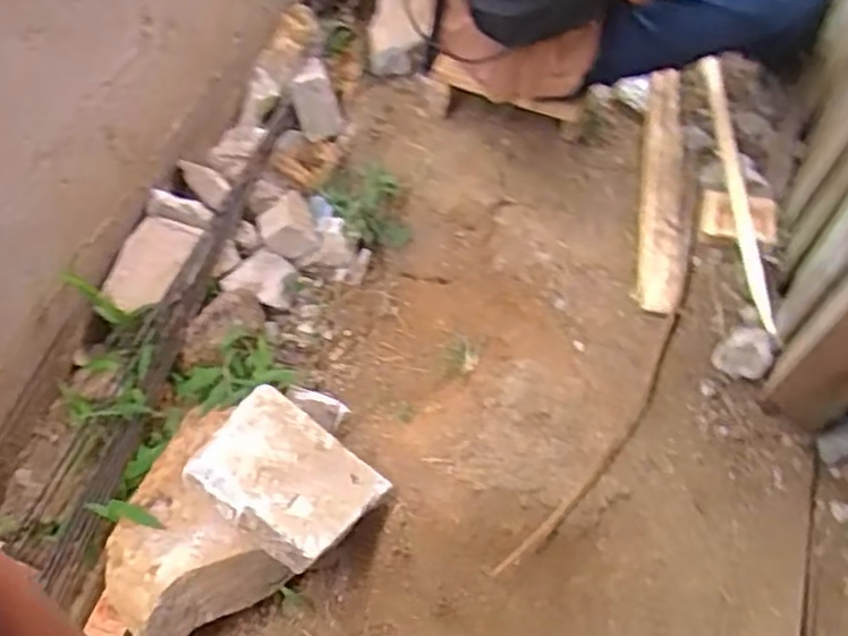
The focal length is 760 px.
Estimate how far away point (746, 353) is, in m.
1.357
